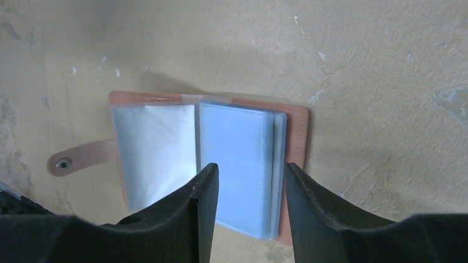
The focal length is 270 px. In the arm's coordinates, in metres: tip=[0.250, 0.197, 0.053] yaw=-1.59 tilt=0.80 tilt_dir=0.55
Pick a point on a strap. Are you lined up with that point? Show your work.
Strap: at (93, 154)
Where the gripper would land if it went straight down: (275, 152)
Offset right in the image: about -0.156 m
Offset up in the image: about -0.015 m
Image right, in the arm's axes = (cos(yaw), sin(yaw)) = (cos(-1.59), sin(-1.59)) = (-0.019, -1.000)
Image up, in the arm's axes = (-sin(yaw), cos(yaw)) = (1.000, -0.019)
Move = offset right * image right + offset up * image up = -0.156 * (-0.019, -1.000) + (-0.015) * (1.000, -0.019) = (-0.012, 0.156) m
Goal = tip + move = (0.250, 0.197) + (-0.012, 0.156) = (0.238, 0.353) m
Distance to move = sqrt((-0.012)^2 + 0.156^2) = 0.156 m
Lined up (within 0.02 m)? 0.156 >= 0.02, so no
